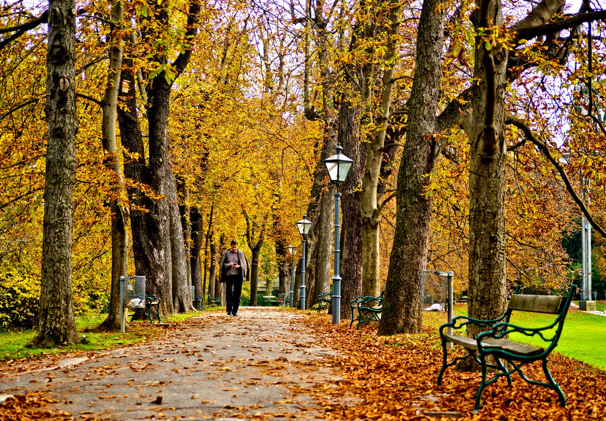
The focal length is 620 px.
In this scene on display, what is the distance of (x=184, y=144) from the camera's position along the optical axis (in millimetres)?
23109

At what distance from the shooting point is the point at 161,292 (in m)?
14.9

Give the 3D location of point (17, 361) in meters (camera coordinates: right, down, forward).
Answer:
(-3.64, 1.93, 7.97)

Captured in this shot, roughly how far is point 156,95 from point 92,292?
20.5 feet

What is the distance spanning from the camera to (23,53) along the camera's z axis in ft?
39.7

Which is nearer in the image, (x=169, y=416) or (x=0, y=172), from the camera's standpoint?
(x=169, y=416)

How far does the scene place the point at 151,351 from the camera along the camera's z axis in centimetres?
896

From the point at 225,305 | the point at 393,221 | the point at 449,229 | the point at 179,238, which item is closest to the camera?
the point at 449,229

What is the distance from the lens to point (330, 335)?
12023 millimetres

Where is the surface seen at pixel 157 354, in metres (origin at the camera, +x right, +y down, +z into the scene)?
(-1.99, 1.97, 8.52)

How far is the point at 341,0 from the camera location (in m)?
14.9

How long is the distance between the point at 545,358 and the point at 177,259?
51.8 feet

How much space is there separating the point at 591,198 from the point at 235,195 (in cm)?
1970

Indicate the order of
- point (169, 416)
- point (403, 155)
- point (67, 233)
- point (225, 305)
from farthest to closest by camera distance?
point (225, 305) > point (403, 155) > point (67, 233) > point (169, 416)

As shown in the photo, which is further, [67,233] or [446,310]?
[446,310]

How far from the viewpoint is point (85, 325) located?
14531 millimetres

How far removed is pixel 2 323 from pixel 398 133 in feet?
34.7

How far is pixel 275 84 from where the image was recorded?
15.5 m

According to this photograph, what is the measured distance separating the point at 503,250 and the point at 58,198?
20.9ft

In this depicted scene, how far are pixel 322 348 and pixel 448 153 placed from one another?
6.57 meters

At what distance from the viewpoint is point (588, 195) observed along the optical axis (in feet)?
30.7

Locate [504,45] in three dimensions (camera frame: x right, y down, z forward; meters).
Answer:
(1.94, -1.59, 6.02)

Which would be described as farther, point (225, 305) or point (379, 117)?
point (225, 305)
